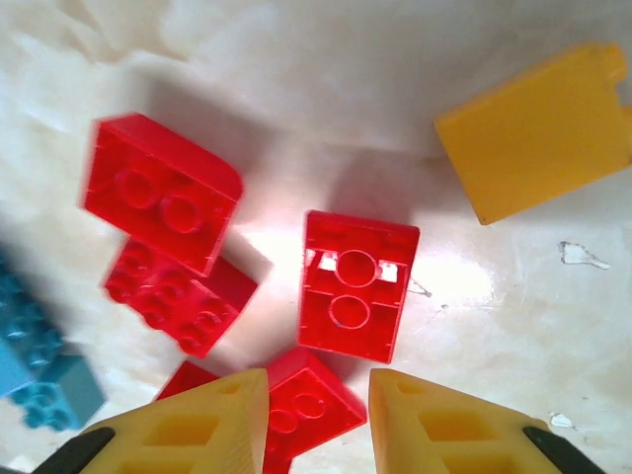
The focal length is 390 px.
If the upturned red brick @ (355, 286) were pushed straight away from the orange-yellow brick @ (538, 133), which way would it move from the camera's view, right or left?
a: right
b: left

b: left

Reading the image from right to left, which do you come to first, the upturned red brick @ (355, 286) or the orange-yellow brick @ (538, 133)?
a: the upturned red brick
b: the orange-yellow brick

b: the orange-yellow brick

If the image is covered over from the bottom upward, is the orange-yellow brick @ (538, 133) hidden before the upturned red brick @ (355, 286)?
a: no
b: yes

a: no

